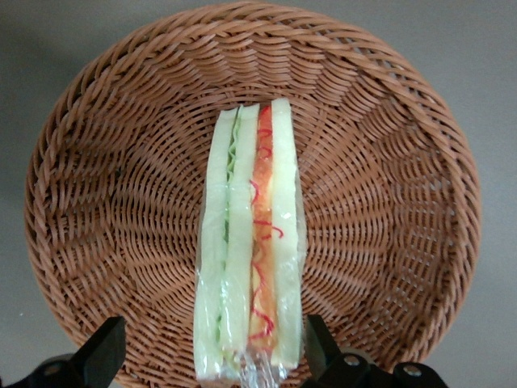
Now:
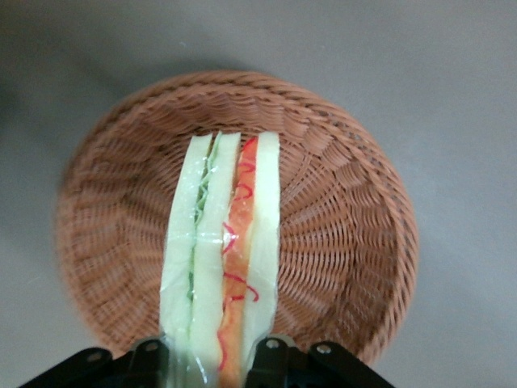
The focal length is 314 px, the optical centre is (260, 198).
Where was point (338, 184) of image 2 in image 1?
[364, 137]
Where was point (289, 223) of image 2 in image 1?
[313, 194]
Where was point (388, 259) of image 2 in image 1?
[443, 215]
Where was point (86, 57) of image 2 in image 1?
[28, 31]
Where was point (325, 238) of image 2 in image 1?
[357, 204]
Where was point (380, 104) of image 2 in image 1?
[398, 33]
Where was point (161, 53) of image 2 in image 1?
[122, 12]
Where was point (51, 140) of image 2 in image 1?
[4, 144]
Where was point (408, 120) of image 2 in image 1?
[432, 47]
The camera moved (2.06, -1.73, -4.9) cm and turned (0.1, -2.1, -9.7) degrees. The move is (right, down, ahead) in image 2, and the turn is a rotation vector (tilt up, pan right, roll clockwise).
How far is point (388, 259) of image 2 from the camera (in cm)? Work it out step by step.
In image 1: (443, 215)
Lens distortion: small
With the camera's turn undone = (443, 215) rotated by (-0.1, 2.1, 9.7) degrees = (453, 248)
Shift in x = 453 − 388 = 65 px
Pixels from centre = 453 − 260 = 193 px
Depth = (focal length × move right − pixels from centre × move ahead) / shift = (314 × 2.06 − 193 × (-4.9)) / 65 = (646.84 − (-945.7)) / 65 = 1592.54 / 65 = 24.5 cm
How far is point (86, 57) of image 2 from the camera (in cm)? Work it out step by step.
In image 1: (28, 31)
Lens distortion: small
With the camera's turn undone = (28, 31) rotated by (-0.1, 2.1, 9.7) degrees = (76, 1)
Shift in y = 1 − 57 = -56 px
Pixels from centre = 1 − 198 = -197 px
Depth = (focal length × move down − pixels from centre × move ahead) / shift = (314 × (-1.73) − (-197) × (-4.9)) / (-56) = (-543.22 − 965.3) / (-56) = -1508.52 / (-56) = 26.9 cm
